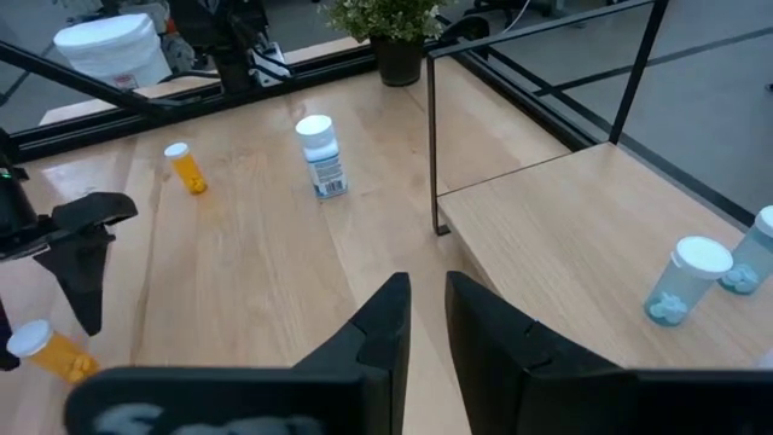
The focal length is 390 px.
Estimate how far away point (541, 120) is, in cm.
50.5
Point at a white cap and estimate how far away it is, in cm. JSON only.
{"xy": [702, 255], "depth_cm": 21.5}
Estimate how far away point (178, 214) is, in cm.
46.1
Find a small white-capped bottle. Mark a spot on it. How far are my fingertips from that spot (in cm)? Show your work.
Where the fingertips would meet: at (426, 287), depth ≈ 10.9 cm
Small white-capped bottle: at (315, 131), depth ≈ 40.2 cm
Ahead = object depth - fingertip depth = 40.2 - 10.9 = 29.3 cm
Right of the fingertips ≈ -8.5 cm
Down from the fingertips ≈ -11.1 cm
Total distance = sqrt(ahead^2 + right^2 + down^2) = sqrt(29.3^2 + (-8.5)^2 + (-11.1)^2) = 32.5 cm
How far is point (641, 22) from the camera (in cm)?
272.5
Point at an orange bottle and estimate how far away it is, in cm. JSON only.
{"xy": [39, 344], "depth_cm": 28.1}
